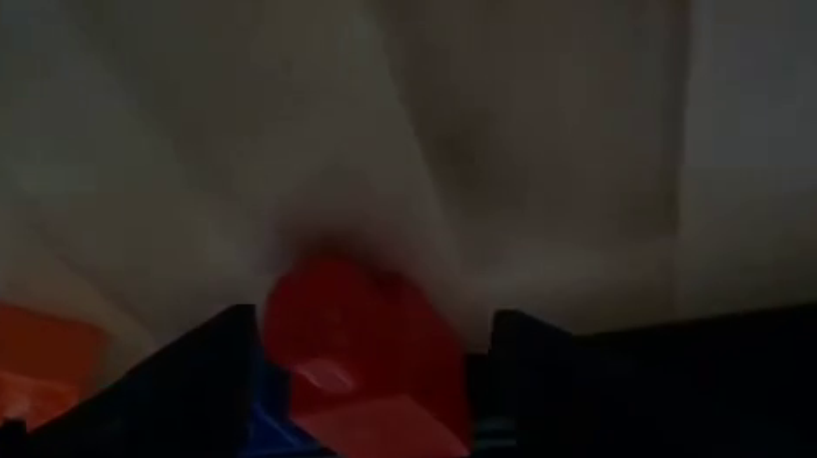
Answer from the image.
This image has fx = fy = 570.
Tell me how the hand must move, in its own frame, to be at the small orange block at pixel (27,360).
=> Left by 9.1 cm; down by 3.1 cm; forward by 3.5 cm
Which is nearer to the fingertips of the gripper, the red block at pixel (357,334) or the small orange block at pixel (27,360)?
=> The red block
